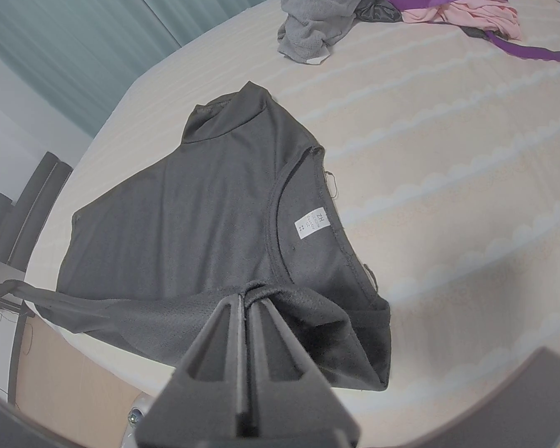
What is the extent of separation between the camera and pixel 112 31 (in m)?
0.866

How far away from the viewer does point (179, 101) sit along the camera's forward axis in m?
0.471

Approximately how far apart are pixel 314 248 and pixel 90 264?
0.409m

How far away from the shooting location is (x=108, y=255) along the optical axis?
0.303 m

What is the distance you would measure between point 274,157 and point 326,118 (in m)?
0.086

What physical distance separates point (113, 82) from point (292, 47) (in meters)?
1.979

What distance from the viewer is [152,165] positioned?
0.361 m

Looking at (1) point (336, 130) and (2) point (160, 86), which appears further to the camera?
(2) point (160, 86)

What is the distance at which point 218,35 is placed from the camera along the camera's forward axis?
680mm

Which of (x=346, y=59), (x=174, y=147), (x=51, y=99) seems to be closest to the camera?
(x=346, y=59)

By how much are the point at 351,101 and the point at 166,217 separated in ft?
0.991

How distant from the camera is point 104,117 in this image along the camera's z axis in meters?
1.585

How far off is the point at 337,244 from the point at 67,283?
1.731 feet

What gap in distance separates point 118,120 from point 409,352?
1.106 m

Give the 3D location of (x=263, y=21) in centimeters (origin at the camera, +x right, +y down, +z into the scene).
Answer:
(-2.5, -68.5, 54.1)

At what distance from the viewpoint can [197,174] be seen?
0.295 m

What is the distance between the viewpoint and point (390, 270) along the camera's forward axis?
169mm

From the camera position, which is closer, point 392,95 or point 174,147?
point 392,95

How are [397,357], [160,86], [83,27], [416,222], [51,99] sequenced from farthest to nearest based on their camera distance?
[51,99]
[83,27]
[160,86]
[416,222]
[397,357]

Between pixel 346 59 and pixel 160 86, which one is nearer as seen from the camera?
pixel 346 59

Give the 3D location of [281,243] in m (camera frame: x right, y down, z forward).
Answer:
(0.002, 0.019, 0.209)

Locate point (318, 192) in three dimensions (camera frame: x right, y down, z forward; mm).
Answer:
(39, -31, 215)

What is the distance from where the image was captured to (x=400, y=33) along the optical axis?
269mm
